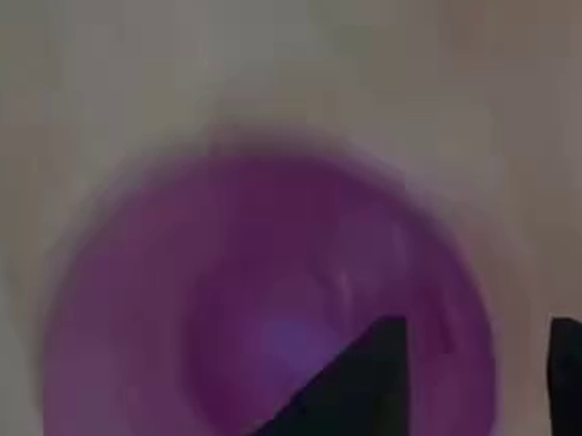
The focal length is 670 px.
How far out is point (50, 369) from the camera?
0.830ft

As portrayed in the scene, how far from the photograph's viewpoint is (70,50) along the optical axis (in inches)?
9.82

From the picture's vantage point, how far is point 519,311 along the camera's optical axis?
0.191 metres

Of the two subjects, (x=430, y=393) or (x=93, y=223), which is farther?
(x=93, y=223)

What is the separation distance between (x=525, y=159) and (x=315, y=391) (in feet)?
0.445

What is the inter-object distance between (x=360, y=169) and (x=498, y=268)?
53 mm

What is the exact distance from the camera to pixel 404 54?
20.4 cm

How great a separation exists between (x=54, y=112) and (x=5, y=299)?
0.070 m

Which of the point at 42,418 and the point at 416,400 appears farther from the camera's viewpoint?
the point at 42,418

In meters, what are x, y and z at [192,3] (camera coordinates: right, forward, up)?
(-0.031, 0.232, 0.071)

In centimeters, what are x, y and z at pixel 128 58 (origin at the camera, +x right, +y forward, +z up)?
(-5.4, 24.1, 5.4)

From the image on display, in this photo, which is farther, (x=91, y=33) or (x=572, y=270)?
(x=91, y=33)

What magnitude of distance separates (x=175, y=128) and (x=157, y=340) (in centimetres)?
7.2

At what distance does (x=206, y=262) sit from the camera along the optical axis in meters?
0.228

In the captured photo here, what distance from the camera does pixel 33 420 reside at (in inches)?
10.07

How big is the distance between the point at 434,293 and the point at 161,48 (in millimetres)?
123

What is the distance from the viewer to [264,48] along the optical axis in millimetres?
222

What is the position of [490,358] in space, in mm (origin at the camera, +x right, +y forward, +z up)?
(60, 194, -43)

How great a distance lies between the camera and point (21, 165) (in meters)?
0.257

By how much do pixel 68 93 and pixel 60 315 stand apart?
78 mm

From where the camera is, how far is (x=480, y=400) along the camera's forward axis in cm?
19.5
